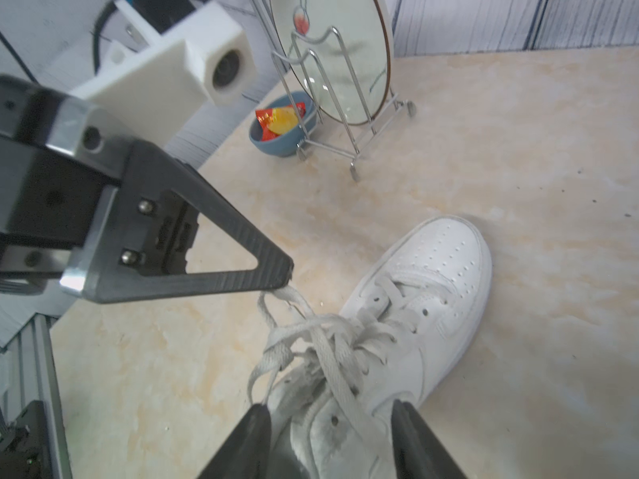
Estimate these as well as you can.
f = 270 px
Tell me which of the spot at (383, 167) and the spot at (438, 45) is more distant from the lens.
Answer: spot at (438, 45)
Say how far the spot at (46, 26) is from the spot at (87, 412). Report lengths in centimeters. Leave out the unit.
Answer: 51.5
Which sits closer to the camera, the spot at (87, 412) or the spot at (46, 26), in this frame?
Answer: spot at (87, 412)
